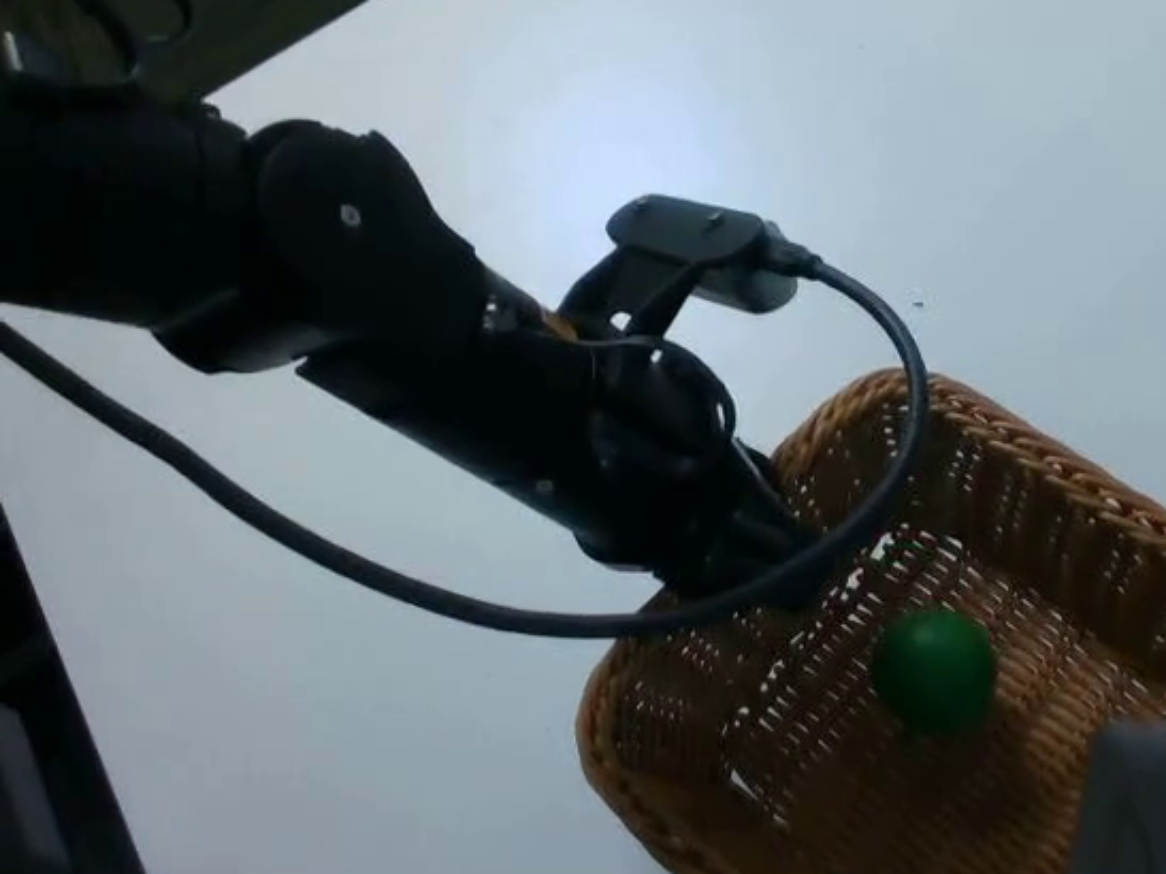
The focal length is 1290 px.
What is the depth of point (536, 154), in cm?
70.2
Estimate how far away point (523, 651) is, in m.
0.57
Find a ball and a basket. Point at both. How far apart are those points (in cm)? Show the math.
Ball: pixel (936, 668), depth ≈ 48.3 cm
Basket: pixel (1066, 476), depth ≈ 47.3 cm
Offset in the image plane ≈ 8.4 cm
Depth offset = 48.3 − 47.3 = 1.0 cm
Total distance = √(offset in the image plane² + depth offset²) = √(8.4² + 1.0²) = 8.5 cm
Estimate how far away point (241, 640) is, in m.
0.61
